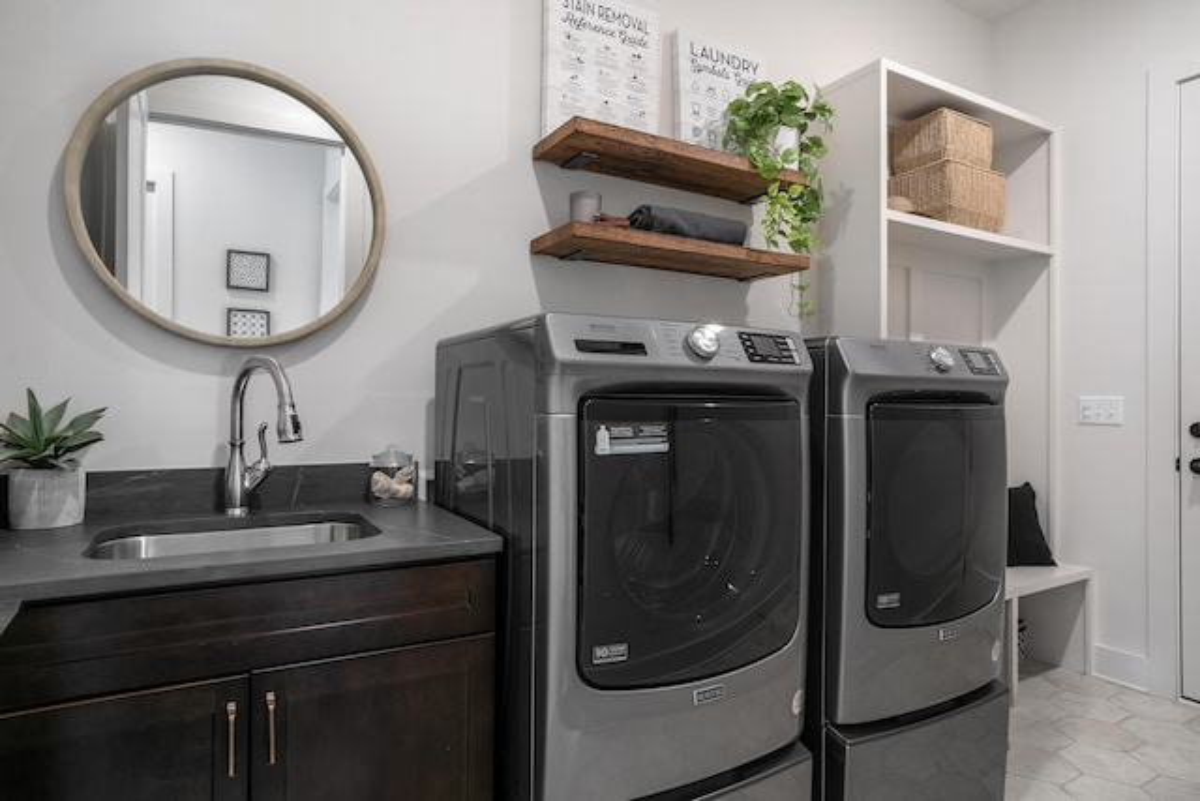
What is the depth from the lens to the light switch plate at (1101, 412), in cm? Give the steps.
Edge pixels: (1078, 410), (1124, 410)
True span across the line of sight ≈ 18.7 cm
Span in pixels = 1124 − 1078 = 46 px
Focal length ≈ 720 px
Distance from the camera = focal length × true span / span in pixels = 720 × 18.7 / 46 = 292.7 cm
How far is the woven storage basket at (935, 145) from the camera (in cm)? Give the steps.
Edge pixels: (890, 143), (993, 136)
True span across the line of sight ≈ 39.7 cm
Span in pixels = √((993 − 890)² + (143 − 136)²) = 103 px
Distance from the camera = focal length × true span / span in pixels = 720 × 39.7 / 103 = 277.5 cm
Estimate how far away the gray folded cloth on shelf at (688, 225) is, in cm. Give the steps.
Edge pixels: (629, 214), (747, 233)
True span across the line of sight ≈ 35.5 cm
Span in pixels = √((747 − 629)² + (233 − 214)²) = 120 px
Distance from the camera = focal length × true span / span in pixels = 720 × 35.5 / 120 = 213.0 cm
